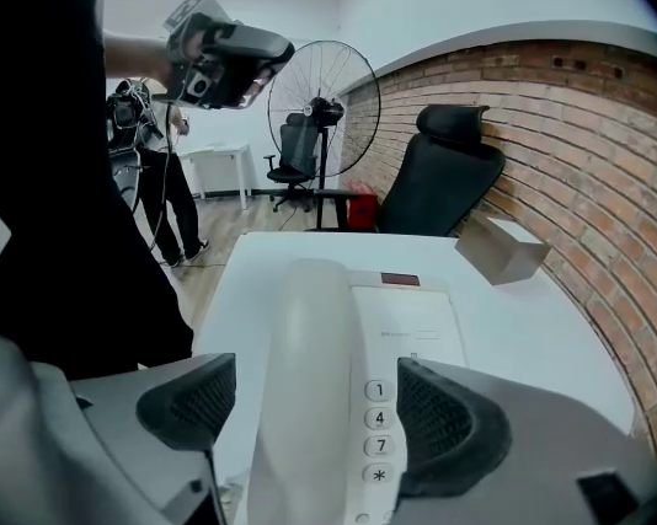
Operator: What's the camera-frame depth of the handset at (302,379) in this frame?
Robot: 9.2cm
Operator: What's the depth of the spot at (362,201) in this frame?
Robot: 139.4cm
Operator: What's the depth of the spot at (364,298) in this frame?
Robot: 16.1cm
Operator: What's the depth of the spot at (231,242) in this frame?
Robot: 164.2cm
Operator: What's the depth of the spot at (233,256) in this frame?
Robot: 29.7cm
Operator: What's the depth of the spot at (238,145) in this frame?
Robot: 193.5cm
